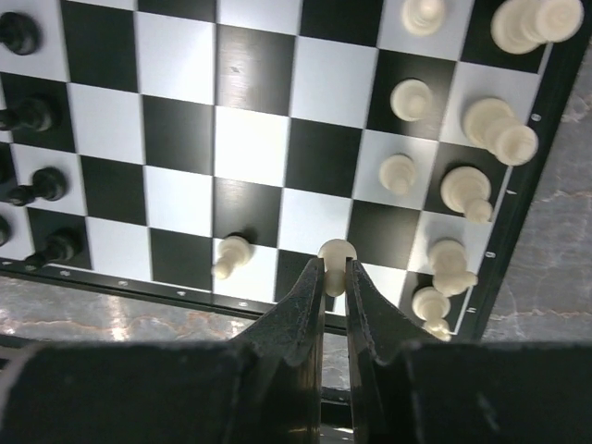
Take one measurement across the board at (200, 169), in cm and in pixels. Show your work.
Actual size ≈ 24.3 cm
Edges: (9, 169), (540, 169)
Apparent size = 540 - 9 = 531 px
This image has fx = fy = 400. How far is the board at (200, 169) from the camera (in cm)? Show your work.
Distance from the camera = focal length × actual size / apparent size = 400 × 24.3 / 531 = 18.3 cm
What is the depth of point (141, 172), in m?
0.182
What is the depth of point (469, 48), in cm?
15.1
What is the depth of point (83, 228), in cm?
19.7
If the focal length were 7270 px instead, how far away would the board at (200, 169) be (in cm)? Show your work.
Distance from the camera = focal length × actual size / apparent size = 7270 × 24.3 / 531 = 332.7 cm
